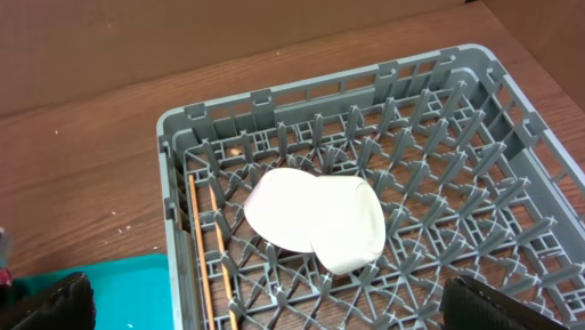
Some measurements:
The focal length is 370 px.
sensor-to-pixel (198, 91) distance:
25.7 inches
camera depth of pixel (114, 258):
20.0 inches
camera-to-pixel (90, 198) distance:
21.8 inches
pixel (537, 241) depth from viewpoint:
19.3 inches
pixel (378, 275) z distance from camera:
19.0 inches
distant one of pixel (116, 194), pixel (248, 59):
pixel (248, 59)
